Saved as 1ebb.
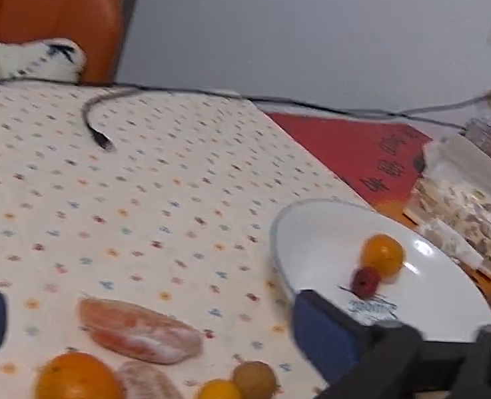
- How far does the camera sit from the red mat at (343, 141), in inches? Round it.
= 29
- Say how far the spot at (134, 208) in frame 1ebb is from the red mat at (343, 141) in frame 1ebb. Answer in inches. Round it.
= 17
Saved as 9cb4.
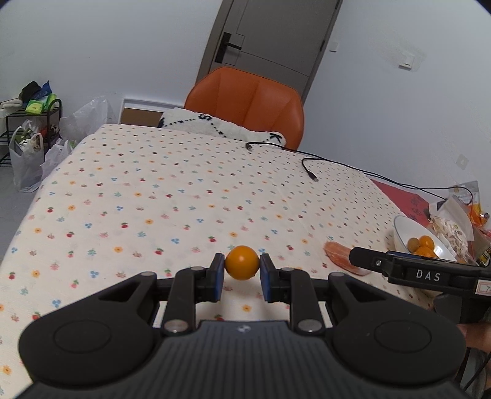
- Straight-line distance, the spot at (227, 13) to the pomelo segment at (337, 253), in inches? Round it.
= 65
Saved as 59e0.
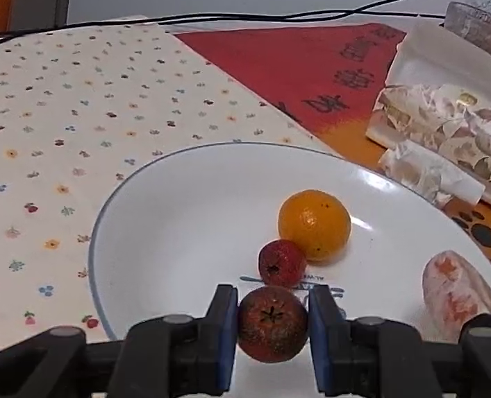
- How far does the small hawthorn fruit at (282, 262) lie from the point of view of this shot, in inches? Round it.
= 10
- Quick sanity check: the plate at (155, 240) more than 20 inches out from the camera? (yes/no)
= no
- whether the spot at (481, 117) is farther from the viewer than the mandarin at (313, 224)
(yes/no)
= yes
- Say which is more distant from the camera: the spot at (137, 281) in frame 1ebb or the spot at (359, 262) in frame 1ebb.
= spot at (359, 262) in frame 1ebb
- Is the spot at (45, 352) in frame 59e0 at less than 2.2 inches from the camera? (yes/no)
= no
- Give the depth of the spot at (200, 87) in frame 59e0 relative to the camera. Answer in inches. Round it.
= 18
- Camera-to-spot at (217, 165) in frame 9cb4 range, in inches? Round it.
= 15
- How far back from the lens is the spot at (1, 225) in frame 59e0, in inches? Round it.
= 10
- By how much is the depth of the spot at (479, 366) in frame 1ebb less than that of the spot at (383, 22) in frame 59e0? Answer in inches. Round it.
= 30
